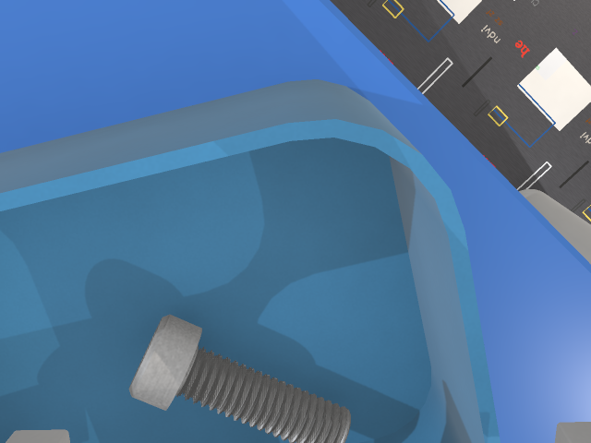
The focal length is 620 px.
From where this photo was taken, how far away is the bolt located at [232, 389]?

Roughly 0.174 m

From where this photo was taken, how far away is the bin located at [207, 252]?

Roughly 0.180 m

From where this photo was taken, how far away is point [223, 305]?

Roughly 0.186 m

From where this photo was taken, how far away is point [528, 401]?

Roughly 0.201 m

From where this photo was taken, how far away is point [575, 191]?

Roughly 0.991 m

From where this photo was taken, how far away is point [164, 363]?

Roughly 0.165 m

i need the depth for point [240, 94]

Roughly 0.166 m

